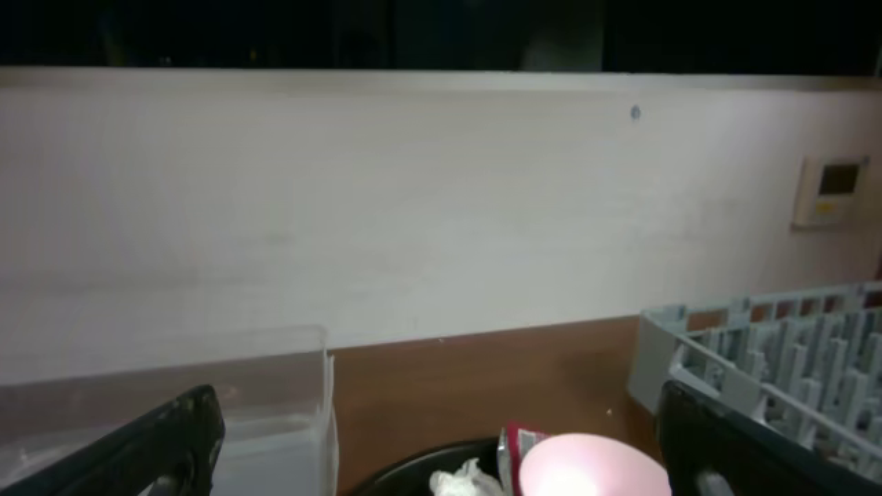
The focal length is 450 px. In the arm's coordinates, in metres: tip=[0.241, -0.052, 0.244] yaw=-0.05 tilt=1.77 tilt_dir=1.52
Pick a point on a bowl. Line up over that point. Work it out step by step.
Bowl: at (593, 467)
Going straight down, the gripper lands: below the image
Offset right in the image ≈ 0.129 m
Offset up in the image ≈ 0.235 m
Image right, in the arm's axes = (cos(yaw), sin(yaw)) = (cos(-0.05), sin(-0.05)) = (0.999, -0.050)
Image up, in the arm's axes = (-sin(yaw), cos(yaw)) = (0.050, 0.999)
Move = offset right × image right + offset up × image up = 0.129 × (0.999, -0.050) + 0.235 × (0.050, 0.999) = (0.141, 0.228) m
Goal = tip + move = (0.241, -0.052) + (0.141, 0.228) = (0.382, 0.176) m
Length of the move = √(0.141² + 0.228²) = 0.268 m
Lined up already (within 0.02 m)? 0.268 ≥ 0.02, so no
